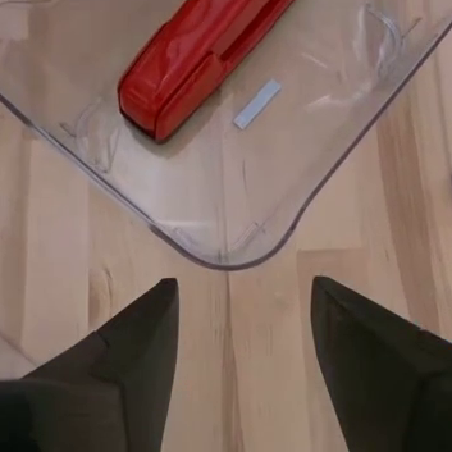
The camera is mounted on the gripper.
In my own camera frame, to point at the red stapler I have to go up.
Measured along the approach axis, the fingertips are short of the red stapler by 169 millimetres.
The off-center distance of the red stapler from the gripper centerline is 14 millimetres left.
